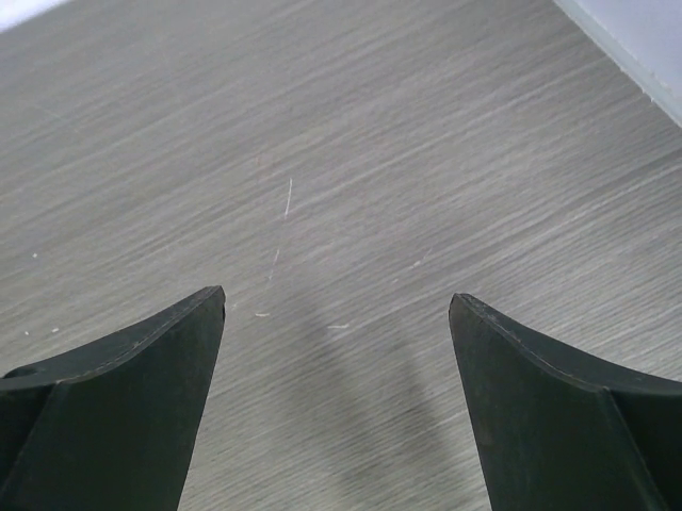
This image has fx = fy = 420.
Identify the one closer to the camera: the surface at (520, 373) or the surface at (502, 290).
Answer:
the surface at (520, 373)
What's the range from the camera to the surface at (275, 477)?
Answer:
0.220 m
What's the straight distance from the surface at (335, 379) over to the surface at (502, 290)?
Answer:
0.107 m
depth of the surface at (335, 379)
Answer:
0.233 m
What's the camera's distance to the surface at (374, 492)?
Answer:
0.209 m
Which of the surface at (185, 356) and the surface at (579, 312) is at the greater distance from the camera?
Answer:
the surface at (579, 312)
